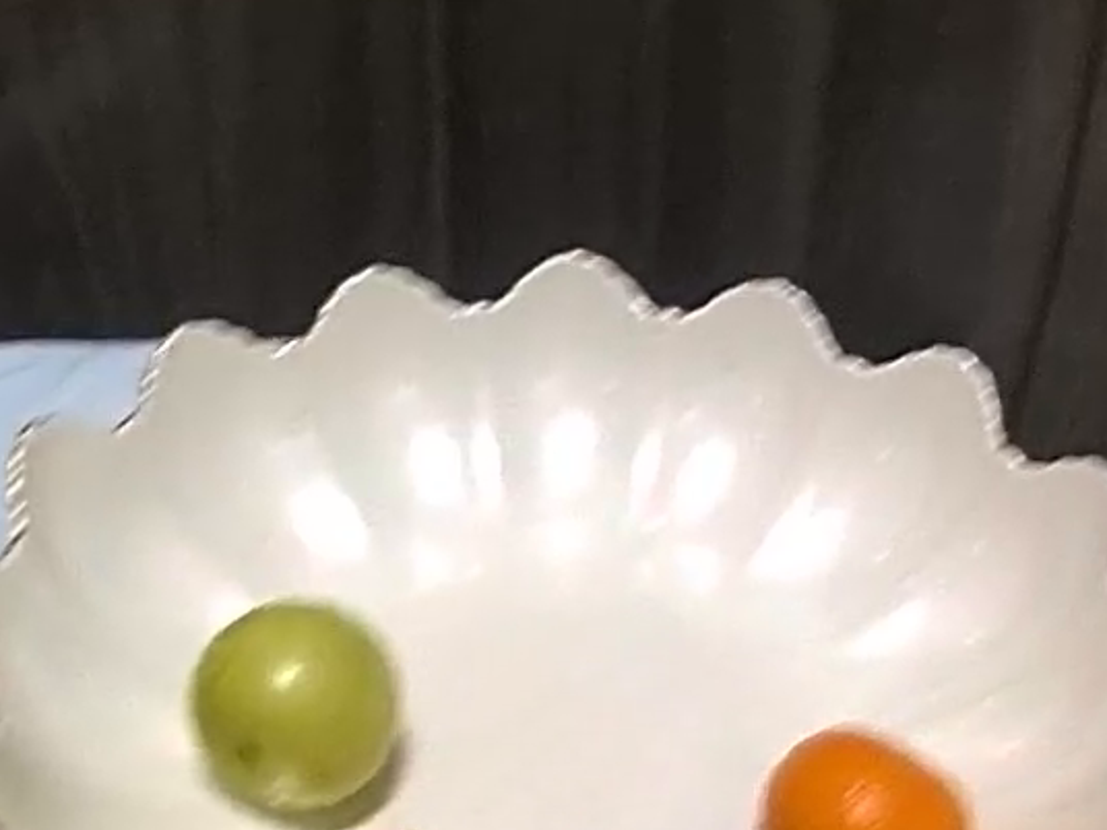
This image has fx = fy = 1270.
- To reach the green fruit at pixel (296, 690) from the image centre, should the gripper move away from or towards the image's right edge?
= away from
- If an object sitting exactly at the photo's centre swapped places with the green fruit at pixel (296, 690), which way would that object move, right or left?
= left
